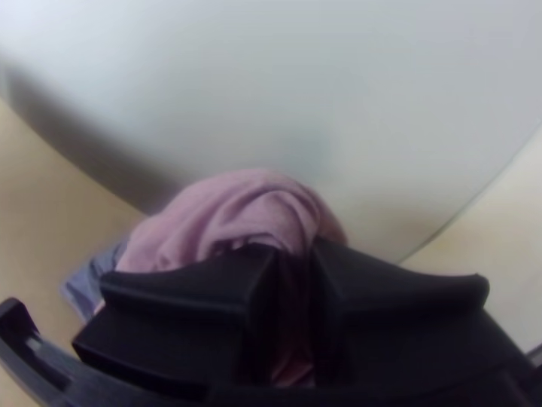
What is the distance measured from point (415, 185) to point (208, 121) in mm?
421

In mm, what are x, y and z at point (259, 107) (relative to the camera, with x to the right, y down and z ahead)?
(-22, -161, 415)

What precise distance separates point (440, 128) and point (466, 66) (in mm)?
122

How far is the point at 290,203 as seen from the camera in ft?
0.312

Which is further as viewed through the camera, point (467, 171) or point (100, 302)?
point (467, 171)

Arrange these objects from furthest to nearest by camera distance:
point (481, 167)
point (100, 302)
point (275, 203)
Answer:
point (481, 167)
point (100, 302)
point (275, 203)

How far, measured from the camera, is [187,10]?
1.042 feet

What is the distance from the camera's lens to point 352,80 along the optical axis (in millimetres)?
350

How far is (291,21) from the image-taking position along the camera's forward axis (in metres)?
0.308

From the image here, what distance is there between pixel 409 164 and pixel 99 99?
0.674 meters

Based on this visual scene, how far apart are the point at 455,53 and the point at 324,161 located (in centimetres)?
30.3

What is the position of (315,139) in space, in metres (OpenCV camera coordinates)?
(0.076, -0.111, 0.435)

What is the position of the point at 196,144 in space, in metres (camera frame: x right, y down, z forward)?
(-0.150, -0.114, 0.490)

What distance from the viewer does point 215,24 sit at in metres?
0.329

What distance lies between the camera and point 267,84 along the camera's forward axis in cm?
38.3

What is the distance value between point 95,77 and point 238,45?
352 millimetres

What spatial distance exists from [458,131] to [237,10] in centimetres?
42.8

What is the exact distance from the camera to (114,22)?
34.2cm

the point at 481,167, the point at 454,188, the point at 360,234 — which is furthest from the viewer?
the point at 360,234

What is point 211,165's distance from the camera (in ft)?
1.698

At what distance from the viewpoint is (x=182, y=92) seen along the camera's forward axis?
0.420m

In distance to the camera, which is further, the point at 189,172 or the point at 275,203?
the point at 189,172

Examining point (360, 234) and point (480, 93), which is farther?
point (360, 234)
